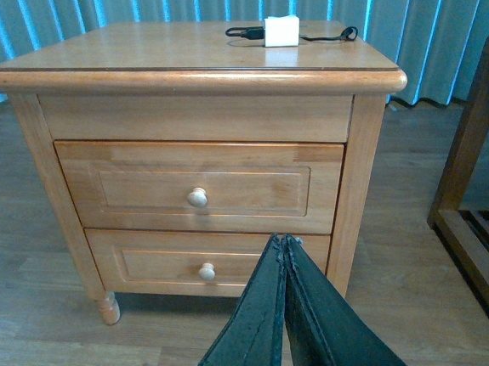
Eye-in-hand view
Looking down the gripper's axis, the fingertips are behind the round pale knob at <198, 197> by 29 centimeters.
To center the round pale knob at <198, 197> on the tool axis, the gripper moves 7 centimeters left and 19 centimeters down.
